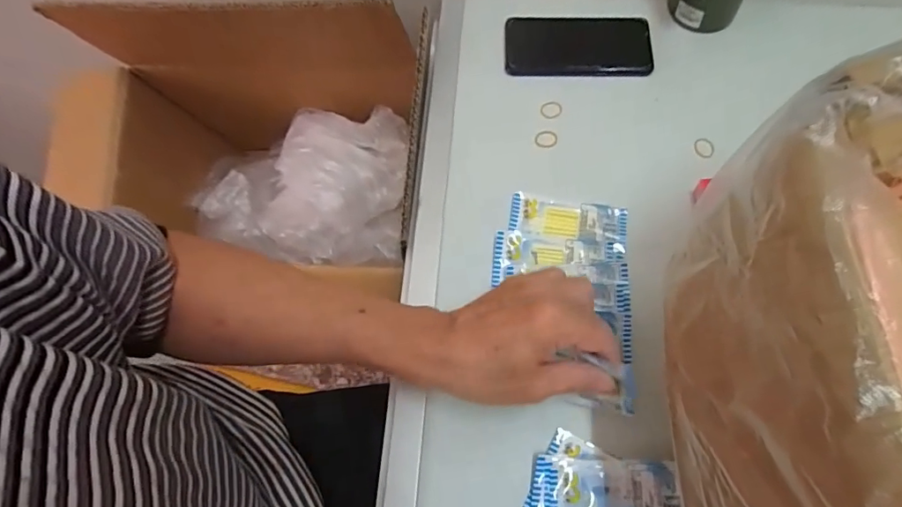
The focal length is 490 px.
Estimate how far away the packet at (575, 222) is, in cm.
43.9
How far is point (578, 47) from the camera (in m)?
0.505
